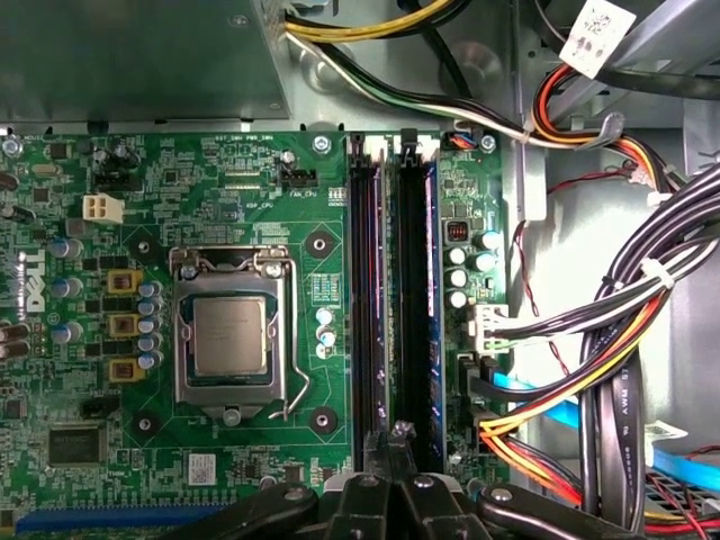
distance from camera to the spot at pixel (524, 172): 201 mm
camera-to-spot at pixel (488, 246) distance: 187 mm
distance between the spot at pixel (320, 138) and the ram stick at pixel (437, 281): 80 mm
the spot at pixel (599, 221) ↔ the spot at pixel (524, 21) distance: 99 mm
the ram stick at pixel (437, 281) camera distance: 173 mm
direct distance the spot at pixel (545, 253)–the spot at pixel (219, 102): 160 mm
